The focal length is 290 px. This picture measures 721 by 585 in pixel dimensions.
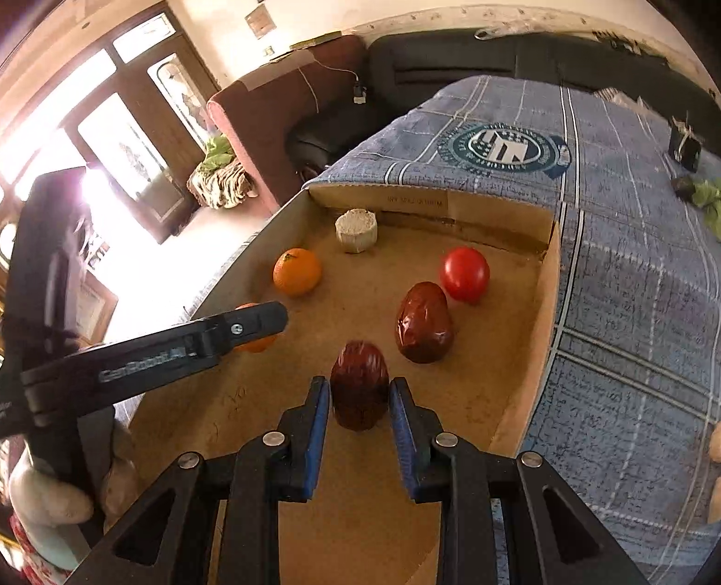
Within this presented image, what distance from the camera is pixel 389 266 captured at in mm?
197

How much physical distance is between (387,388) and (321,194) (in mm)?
178

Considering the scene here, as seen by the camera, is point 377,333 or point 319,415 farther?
point 377,333

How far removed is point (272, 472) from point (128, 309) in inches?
111.99

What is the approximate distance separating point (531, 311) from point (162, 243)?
3316 mm

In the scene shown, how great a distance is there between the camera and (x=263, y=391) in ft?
0.545

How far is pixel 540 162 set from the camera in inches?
8.92

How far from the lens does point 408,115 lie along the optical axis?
358 millimetres

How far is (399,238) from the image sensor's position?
211 mm

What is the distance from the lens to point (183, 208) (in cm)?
254.3

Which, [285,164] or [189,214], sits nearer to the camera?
[285,164]

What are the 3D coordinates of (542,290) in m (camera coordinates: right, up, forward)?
(0.103, 0.003, 0.138)

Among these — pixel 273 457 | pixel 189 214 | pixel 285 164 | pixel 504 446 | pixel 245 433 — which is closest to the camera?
pixel 273 457

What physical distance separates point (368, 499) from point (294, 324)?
0.123m

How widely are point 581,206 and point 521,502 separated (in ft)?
0.769

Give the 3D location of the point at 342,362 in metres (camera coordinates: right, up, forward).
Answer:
(-0.008, -0.030, 0.120)

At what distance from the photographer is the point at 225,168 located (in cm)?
175.0

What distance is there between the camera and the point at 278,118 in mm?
1182

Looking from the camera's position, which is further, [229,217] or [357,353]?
[229,217]

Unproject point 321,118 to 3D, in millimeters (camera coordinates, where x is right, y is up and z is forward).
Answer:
(-192, 884, 1239)

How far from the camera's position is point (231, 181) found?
5.270ft

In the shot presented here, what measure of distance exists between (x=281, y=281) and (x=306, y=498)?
0.152 m

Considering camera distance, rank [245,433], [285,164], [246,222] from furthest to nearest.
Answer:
[246,222], [285,164], [245,433]
